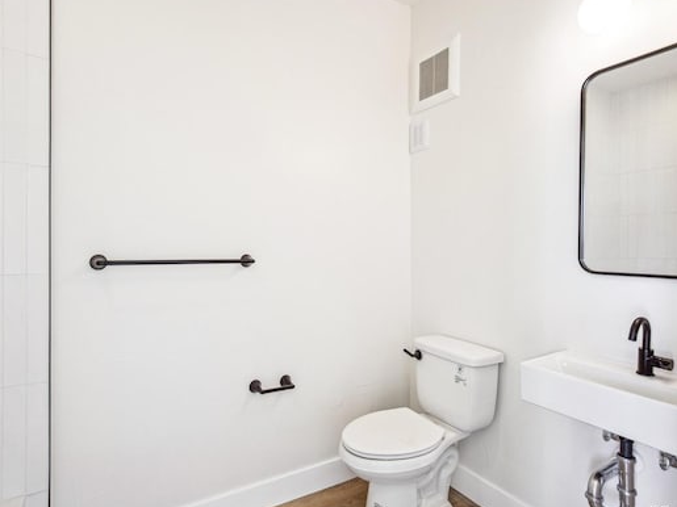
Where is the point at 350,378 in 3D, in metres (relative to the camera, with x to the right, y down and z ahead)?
(0.05, 0.62, 1.99)

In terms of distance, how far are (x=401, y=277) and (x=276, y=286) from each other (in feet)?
2.33

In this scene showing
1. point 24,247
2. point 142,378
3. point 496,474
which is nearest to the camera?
point 24,247

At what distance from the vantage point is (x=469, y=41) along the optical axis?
1814 millimetres

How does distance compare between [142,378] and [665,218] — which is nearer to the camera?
[665,218]

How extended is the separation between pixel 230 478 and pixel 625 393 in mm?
1444

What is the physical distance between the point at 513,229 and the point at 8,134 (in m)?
1.82

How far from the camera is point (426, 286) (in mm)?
2072

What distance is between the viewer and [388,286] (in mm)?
2102

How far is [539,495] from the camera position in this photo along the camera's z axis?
1.59m

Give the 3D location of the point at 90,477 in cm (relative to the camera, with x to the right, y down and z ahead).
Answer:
(-88, 79, 139)

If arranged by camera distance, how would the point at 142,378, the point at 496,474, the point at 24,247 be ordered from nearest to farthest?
the point at 24,247, the point at 142,378, the point at 496,474

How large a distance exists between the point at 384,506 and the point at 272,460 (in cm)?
52

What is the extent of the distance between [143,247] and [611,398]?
1.54 meters

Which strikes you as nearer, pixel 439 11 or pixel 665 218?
pixel 665 218

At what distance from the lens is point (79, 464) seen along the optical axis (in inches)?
53.9

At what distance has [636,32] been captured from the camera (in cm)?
129

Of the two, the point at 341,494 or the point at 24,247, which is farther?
the point at 341,494

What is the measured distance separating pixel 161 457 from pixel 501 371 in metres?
1.40

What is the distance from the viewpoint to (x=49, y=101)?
1264 mm

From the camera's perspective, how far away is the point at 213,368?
1.62m

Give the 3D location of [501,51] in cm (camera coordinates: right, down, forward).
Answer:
(67, -83, 168)

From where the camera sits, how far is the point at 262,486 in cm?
174
